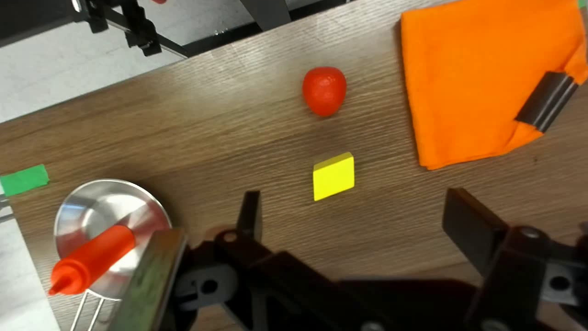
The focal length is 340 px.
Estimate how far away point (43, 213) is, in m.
0.397
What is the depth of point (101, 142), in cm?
37.7
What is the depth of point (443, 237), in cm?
35.7
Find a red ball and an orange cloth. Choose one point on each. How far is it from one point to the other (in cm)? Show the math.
Red ball: at (325, 84), depth ~ 31.9 cm
Orange cloth: at (483, 45), depth ~ 31.2 cm
Gap in the image plane ~ 14.9 cm
Depth gap = 31.9 - 31.2 = 0.7 cm
Total distance = sqrt(gap in the image plane**2 + depth gap**2) = sqrt(14.9**2 + 0.7**2) = 14.9 cm
